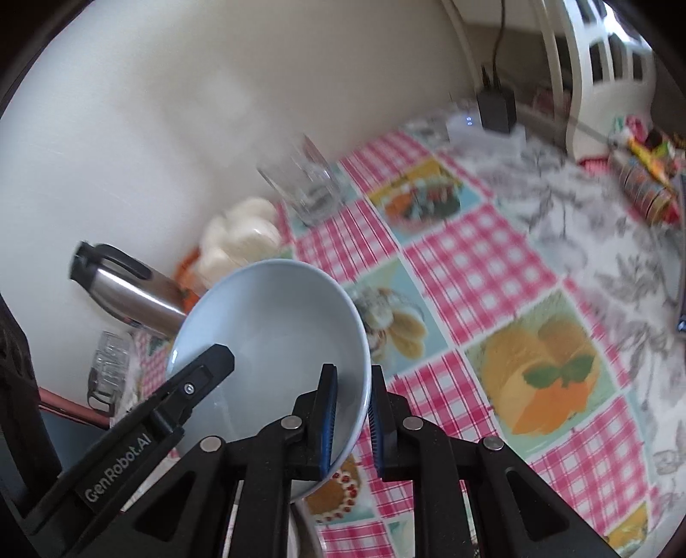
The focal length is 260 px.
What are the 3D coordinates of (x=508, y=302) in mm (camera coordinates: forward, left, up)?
(210, -147, 0)

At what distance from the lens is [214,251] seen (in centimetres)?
35.6

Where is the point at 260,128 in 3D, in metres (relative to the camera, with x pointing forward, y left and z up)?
(0.370, 0.153, 0.306)

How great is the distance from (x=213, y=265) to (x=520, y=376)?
1.325ft

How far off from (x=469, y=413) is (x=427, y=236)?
0.613ft

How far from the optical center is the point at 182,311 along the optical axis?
1.505ft

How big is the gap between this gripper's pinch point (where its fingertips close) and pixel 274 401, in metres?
0.05

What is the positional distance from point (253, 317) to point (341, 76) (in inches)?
17.23

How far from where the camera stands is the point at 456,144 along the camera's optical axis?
315 mm

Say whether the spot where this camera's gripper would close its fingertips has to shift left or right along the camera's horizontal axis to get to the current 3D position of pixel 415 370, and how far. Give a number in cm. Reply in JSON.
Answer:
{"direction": "right", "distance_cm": 6.0}

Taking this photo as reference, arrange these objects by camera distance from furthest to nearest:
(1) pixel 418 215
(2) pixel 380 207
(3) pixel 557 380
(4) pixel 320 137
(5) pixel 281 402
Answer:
(4) pixel 320 137 > (2) pixel 380 207 > (1) pixel 418 215 > (3) pixel 557 380 > (5) pixel 281 402

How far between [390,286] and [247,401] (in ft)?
0.61

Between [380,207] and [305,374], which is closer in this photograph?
[305,374]

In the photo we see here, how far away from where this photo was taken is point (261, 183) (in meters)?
0.46

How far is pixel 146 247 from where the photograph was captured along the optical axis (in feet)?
1.50

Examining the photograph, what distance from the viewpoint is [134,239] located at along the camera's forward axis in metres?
0.43

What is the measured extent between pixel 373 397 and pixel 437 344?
0.15 metres

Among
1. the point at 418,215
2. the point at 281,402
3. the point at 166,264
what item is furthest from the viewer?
the point at 166,264

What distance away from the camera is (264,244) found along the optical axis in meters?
0.36

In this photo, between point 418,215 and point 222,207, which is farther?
point 222,207

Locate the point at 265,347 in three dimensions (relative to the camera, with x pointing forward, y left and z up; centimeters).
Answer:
(14.6, 4.8, -2.6)

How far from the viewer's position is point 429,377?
0.721ft

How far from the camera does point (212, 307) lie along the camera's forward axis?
13.9 centimetres

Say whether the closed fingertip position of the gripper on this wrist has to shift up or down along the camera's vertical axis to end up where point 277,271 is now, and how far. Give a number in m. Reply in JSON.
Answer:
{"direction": "up", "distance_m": 0.053}

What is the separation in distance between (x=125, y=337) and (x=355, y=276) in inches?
29.07

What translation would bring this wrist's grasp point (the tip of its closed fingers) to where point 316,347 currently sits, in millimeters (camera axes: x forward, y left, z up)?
(8, 17, 13)

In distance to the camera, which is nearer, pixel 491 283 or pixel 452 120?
pixel 491 283
